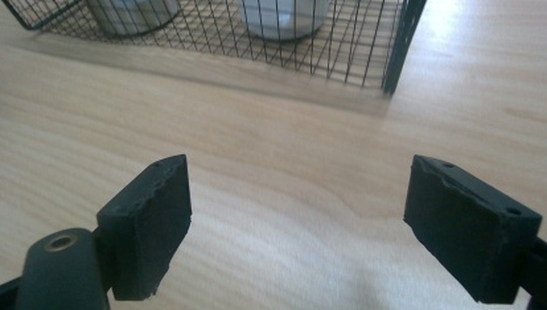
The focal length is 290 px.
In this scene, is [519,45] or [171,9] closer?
[519,45]

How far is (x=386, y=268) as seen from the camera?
0.448ft

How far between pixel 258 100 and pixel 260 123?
0.023 m

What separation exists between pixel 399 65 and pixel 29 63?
32.9cm

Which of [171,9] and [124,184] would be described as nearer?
[124,184]

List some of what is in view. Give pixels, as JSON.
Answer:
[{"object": "black wire basket", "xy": [362, 56]}]

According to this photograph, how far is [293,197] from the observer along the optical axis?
16.4 centimetres

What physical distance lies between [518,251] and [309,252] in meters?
0.093

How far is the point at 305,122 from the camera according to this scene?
7.76 inches

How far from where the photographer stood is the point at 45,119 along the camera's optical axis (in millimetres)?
221

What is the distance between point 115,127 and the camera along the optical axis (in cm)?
20.9

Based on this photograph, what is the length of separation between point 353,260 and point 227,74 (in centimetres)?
17.0

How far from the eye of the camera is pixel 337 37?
0.833ft

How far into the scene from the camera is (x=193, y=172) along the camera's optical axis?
0.180 meters

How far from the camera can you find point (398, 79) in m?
0.195

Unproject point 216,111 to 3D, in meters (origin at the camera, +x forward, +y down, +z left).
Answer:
(0.211, -0.032, 0.042)

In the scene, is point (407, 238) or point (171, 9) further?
point (171, 9)

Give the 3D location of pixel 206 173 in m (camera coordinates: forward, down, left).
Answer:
(0.177, 0.011, 0.041)
